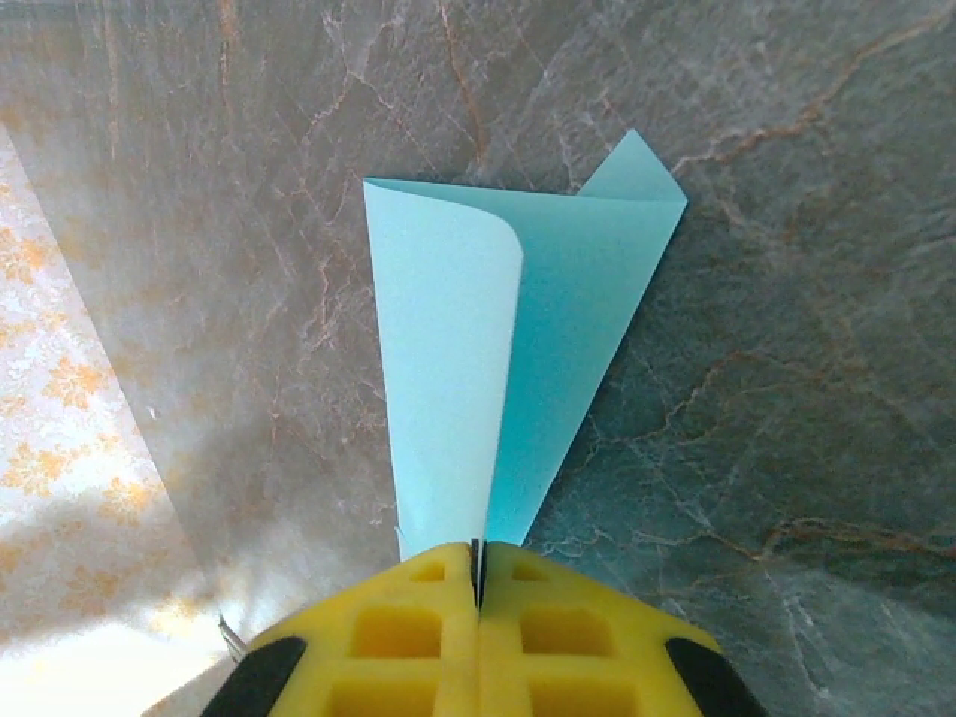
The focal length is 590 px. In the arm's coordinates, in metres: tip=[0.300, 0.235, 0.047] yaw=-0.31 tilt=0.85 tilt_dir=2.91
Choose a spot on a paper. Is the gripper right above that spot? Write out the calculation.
Paper: at (510, 292)
Spot straight below the gripper: (604, 488)
Gap right in the picture ≈ -0.022 m
Gap up in the picture ≈ 0.035 m
Picture right, in the arm's axes = (cos(yaw), sin(yaw)) = (cos(-0.31), sin(-0.31)) = (0.952, -0.305)
Picture up, in the arm's axes = (-sin(yaw), cos(yaw)) = (0.305, 0.952)
Move = gap right · picture right + gap up · picture up = -0.022 · (0.952, -0.305) + 0.035 · (0.305, 0.952) = (-0.010, 0.040) m
New position = tip + move = (0.300, 0.235) + (-0.010, 0.040) = (0.290, 0.275) m
Length of the move = √((-0.010)² + 0.040²) = 0.041 m
Lined up (within 0.02 m)? 0.041 ≥ 0.02, so no
